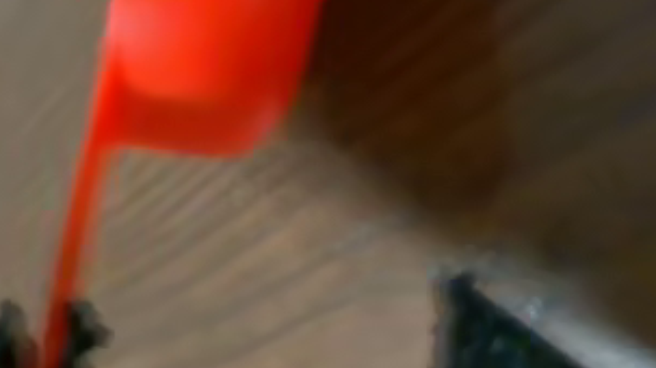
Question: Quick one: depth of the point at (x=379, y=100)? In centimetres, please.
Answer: 14 cm, roughly.

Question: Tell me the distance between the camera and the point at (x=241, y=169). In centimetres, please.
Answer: That's 16 cm.

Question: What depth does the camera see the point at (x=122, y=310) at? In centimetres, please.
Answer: About 19 cm.

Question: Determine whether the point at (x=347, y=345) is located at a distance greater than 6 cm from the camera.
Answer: Yes.

